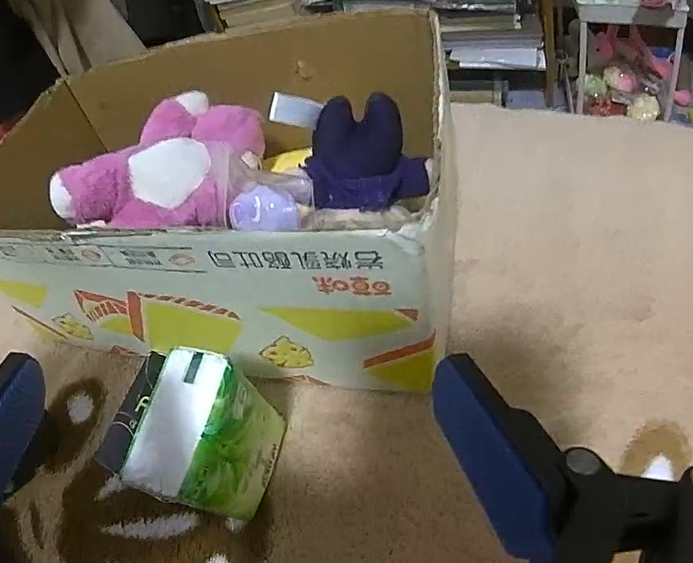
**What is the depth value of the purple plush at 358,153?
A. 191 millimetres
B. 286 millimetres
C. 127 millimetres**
A.

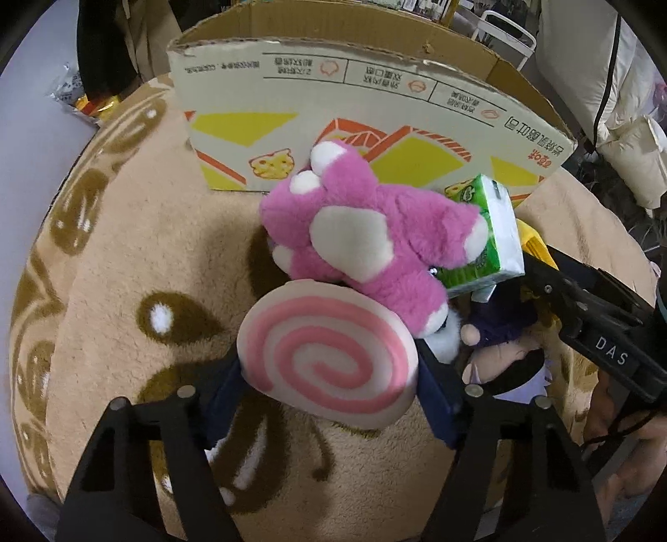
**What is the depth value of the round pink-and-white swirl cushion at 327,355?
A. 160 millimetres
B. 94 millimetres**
B.

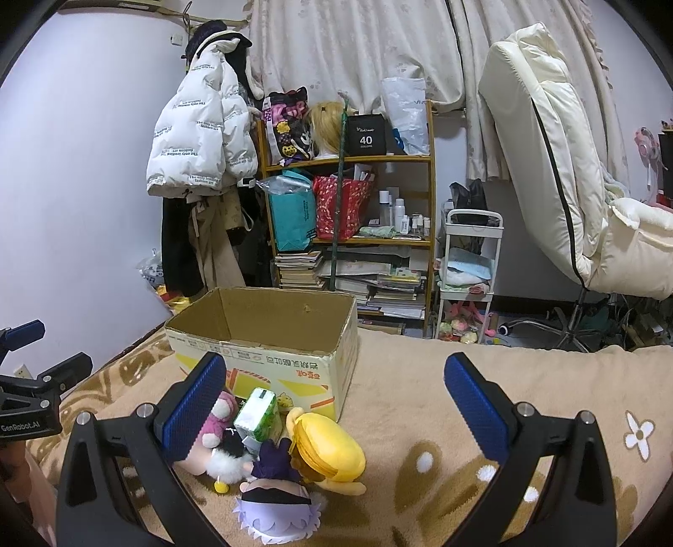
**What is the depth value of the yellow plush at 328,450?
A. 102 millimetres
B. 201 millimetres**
B.

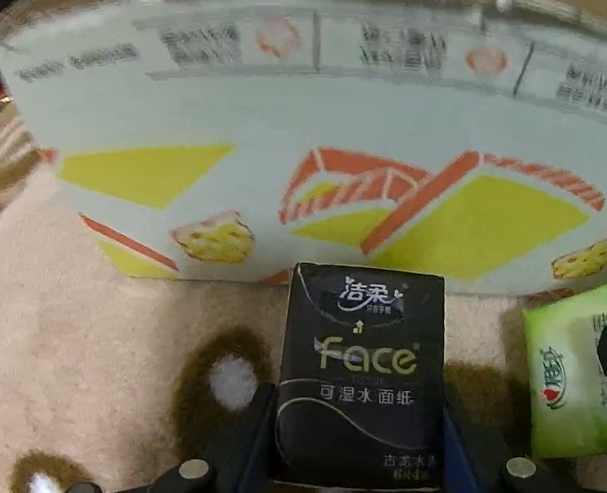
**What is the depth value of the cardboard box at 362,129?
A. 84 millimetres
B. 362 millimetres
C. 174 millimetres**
A.

